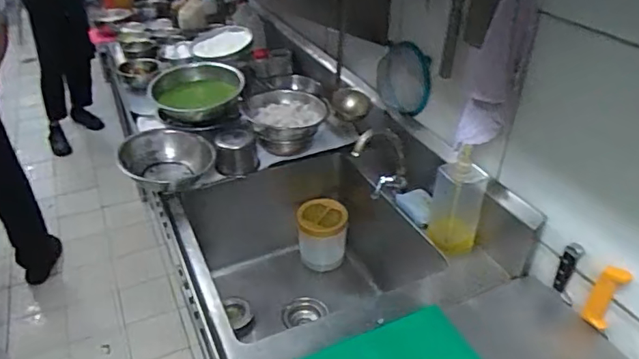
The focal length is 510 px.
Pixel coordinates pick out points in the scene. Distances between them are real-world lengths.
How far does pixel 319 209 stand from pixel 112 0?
5.788ft

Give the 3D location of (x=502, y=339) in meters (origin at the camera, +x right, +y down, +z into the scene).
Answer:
(0.353, 0.310, 0.984)

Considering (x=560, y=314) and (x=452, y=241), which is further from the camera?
(x=452, y=241)

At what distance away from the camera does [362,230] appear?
5.648 ft

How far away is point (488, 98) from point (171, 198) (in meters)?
0.879

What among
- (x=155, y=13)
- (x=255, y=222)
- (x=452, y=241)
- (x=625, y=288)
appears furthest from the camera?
(x=155, y=13)

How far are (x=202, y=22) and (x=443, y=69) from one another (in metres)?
1.554

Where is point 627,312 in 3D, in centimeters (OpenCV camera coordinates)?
(54.2, 23.5, 89.5)

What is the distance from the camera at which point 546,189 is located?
1080mm

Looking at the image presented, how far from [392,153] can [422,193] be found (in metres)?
0.185

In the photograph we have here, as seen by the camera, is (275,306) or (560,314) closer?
(560,314)

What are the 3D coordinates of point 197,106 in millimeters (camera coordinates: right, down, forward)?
(-366, -220, 1527)

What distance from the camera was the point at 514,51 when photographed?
39.81 inches

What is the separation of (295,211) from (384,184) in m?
0.431

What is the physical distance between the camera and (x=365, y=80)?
5.182 ft

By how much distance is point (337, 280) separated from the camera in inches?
65.44

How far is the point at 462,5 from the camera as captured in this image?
110.9 centimetres

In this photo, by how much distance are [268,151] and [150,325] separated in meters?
1.319

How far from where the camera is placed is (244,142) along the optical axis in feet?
4.864

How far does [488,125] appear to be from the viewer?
1.040 m

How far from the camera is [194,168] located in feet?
4.805

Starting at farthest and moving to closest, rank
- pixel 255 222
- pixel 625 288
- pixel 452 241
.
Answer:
pixel 255 222
pixel 452 241
pixel 625 288

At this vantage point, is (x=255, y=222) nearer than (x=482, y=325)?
No
